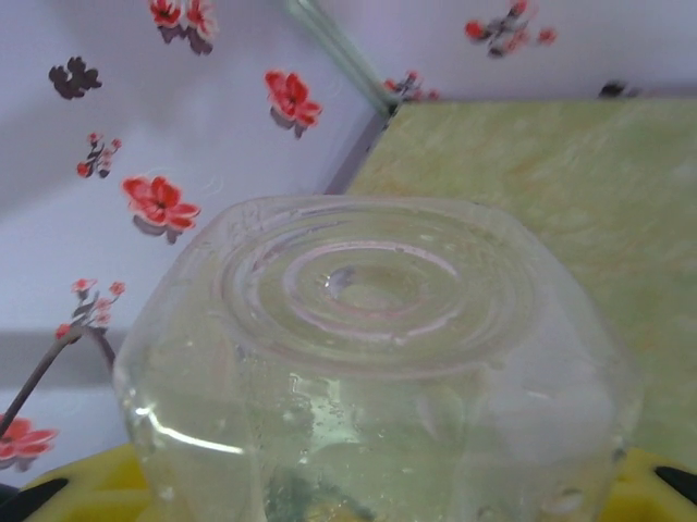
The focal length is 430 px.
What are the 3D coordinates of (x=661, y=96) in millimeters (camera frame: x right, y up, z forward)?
(331, 177, 447)

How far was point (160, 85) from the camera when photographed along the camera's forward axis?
1.955 ft

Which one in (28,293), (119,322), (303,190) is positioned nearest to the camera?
(28,293)

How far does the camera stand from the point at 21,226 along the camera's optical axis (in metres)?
0.550

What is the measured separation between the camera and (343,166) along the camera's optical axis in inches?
31.62

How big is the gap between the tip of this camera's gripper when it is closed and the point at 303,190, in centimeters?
70.3

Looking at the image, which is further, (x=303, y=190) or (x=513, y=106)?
(x=303, y=190)

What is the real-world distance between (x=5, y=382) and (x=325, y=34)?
0.705 meters

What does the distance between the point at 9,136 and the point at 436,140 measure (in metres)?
0.565

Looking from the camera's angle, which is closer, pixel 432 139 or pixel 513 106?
pixel 513 106

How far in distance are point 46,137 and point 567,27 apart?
0.638 metres

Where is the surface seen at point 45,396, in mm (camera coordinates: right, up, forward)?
(-451, -199, 618)

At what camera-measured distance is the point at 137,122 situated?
0.593 metres

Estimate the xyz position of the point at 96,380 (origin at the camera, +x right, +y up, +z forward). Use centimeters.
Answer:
(-39.6, -18.4, 65.2)

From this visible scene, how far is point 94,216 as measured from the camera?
594 mm

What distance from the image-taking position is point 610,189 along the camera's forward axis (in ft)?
1.403

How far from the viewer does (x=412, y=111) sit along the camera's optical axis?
71.8 cm

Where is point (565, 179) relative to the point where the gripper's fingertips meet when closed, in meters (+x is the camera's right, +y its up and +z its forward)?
(0.235, 0.127, 0.373)

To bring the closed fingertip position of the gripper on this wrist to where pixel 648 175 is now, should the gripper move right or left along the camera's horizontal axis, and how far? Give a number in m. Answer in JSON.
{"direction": "right", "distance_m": 0.288}

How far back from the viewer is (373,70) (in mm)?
740

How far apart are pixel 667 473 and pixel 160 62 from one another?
0.687 meters

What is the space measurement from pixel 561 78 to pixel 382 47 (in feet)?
0.923

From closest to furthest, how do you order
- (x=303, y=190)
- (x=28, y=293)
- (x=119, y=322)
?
(x=28, y=293) < (x=119, y=322) < (x=303, y=190)

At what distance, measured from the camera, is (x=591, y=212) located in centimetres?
42.9

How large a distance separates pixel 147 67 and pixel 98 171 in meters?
0.158

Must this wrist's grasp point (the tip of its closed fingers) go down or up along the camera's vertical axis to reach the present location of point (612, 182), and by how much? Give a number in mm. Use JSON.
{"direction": "up", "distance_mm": 118}

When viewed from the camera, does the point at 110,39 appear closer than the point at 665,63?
No
